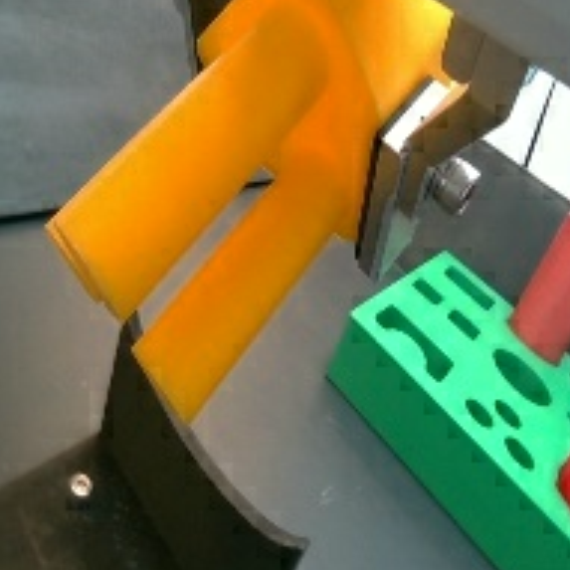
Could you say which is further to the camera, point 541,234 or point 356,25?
point 541,234

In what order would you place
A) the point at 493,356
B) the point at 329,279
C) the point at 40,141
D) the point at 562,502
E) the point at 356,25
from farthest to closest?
the point at 329,279 > the point at 493,356 > the point at 40,141 > the point at 562,502 > the point at 356,25

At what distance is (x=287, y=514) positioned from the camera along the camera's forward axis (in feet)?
0.940

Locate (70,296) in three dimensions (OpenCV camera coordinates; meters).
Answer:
(-0.153, 0.006, 0.326)

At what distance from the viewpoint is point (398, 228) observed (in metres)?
0.128

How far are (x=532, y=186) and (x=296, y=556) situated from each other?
44.8cm

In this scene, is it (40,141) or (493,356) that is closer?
(40,141)

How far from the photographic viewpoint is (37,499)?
0.729 feet

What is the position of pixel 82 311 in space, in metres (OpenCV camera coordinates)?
(-0.142, 0.014, 0.322)

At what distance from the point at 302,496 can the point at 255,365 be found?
8.9 centimetres

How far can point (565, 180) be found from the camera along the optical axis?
2.163 ft

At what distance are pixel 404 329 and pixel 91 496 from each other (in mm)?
265

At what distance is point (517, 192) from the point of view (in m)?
0.515

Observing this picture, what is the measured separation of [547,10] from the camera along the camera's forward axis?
6.2cm

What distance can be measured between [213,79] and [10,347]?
0.239 metres

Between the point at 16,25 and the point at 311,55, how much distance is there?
356 millimetres

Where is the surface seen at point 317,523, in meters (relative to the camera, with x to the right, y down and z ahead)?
(0.020, 0.109, 0.291)

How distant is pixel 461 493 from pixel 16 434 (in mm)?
285

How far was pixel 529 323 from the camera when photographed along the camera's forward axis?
453 mm

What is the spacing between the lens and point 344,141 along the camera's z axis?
12.3 cm

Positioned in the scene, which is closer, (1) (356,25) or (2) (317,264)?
(1) (356,25)

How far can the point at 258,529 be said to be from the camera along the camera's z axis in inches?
7.62

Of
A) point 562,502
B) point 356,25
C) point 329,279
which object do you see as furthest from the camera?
point 329,279
